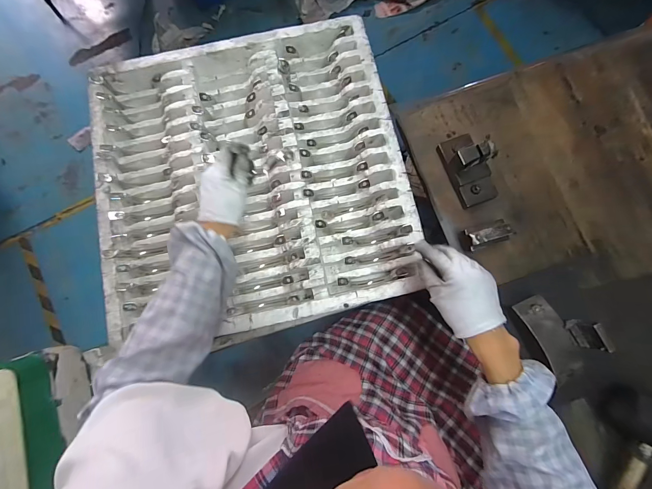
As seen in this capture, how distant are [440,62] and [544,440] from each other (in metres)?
1.469

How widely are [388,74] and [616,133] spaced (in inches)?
40.15

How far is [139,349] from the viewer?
362 millimetres

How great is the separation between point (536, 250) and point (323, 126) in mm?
456

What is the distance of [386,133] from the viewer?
54.8 cm

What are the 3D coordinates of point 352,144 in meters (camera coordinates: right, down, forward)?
(0.049, -0.186, 0.563)

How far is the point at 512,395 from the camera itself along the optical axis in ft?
1.130

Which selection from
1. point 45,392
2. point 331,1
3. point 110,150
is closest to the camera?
point 45,392

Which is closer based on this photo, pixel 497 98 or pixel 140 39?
pixel 497 98

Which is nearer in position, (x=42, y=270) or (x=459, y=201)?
(x=459, y=201)

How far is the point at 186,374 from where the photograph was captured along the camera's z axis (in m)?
0.380

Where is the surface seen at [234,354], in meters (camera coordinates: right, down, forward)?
(-0.387, 0.465, 1.282)

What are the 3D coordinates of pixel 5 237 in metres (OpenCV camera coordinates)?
(-1.464, -0.031, 1.387)

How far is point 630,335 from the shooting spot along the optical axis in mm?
531

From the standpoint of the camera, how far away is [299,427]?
327mm

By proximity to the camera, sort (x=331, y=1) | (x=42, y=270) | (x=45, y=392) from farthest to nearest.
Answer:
(x=331, y=1)
(x=42, y=270)
(x=45, y=392)

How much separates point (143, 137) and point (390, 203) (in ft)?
1.624

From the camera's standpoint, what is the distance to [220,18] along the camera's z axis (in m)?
1.474

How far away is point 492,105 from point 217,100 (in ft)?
1.778

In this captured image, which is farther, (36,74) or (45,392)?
(36,74)

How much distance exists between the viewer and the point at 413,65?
4.383 feet

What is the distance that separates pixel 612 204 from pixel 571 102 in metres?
0.213

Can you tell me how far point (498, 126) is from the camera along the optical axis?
589mm
